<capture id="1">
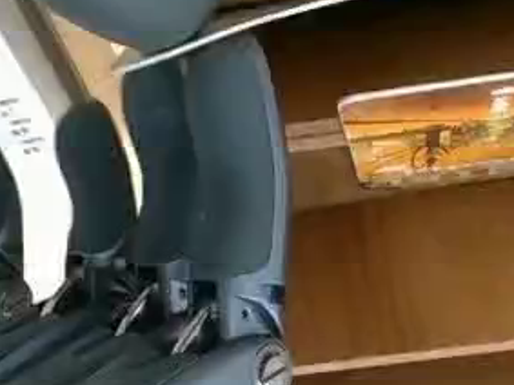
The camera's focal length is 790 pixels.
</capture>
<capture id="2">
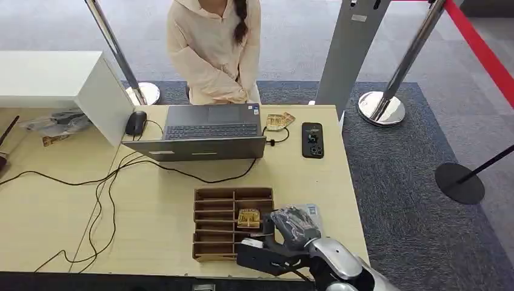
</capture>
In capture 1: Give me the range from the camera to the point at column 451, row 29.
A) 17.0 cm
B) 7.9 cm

A

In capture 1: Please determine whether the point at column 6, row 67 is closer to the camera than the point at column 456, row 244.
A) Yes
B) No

B

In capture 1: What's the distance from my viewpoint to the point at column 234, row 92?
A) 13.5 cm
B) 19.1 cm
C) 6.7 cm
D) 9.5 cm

A

